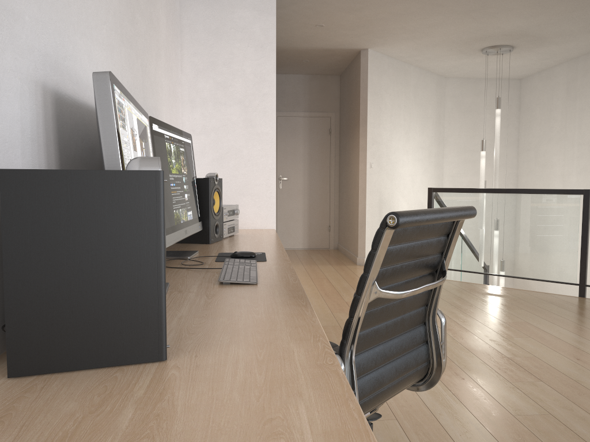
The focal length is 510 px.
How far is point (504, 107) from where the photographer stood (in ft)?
26.6

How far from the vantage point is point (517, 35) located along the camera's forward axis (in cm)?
572

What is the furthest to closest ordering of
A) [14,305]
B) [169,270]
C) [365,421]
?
[169,270]
[14,305]
[365,421]

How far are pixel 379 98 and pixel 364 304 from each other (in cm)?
570

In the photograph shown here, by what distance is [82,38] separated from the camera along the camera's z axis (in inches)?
53.3

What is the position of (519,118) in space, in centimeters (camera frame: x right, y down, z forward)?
(358, -163, 813)

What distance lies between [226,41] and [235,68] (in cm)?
18

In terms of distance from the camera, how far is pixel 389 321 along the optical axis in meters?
1.39

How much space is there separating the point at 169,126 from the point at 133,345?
4.37 feet

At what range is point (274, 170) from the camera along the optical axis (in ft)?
10.9

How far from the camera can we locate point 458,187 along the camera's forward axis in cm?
815

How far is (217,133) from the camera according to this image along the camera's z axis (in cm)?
328

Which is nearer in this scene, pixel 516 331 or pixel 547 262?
pixel 516 331

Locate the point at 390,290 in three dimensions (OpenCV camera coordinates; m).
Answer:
(0.23, 0.17, 1.22)

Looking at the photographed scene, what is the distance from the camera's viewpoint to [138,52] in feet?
6.62

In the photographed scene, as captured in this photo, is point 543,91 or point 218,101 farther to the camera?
point 543,91

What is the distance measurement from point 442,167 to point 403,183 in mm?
1274

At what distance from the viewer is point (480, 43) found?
603cm

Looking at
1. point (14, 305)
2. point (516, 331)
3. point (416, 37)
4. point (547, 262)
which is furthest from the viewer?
point (416, 37)

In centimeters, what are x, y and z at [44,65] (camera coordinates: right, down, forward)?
(-54, -34, 110)

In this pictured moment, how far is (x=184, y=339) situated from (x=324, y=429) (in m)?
0.44

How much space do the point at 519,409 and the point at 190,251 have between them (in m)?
1.69

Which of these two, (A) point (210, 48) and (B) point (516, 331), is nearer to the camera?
(A) point (210, 48)
